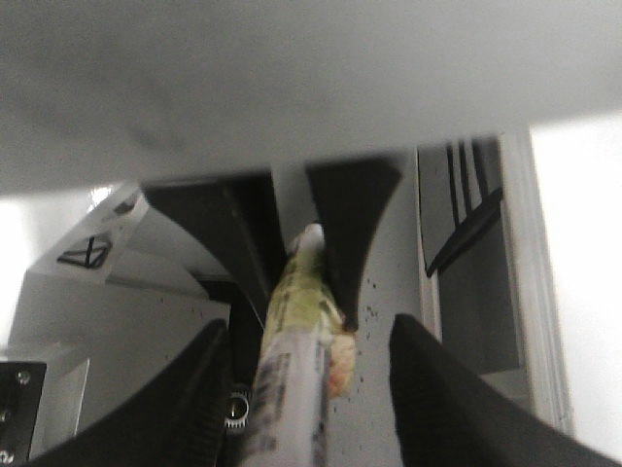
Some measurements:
Prompt: What's the depth to the spot at 367,309?
Response: 1092 millimeters.

Prompt: What's the depth to the spot at 450,67?
Response: 47 millimeters.

Prompt: What's the depth to the spot at 24,248?
Response: 443 millimeters.

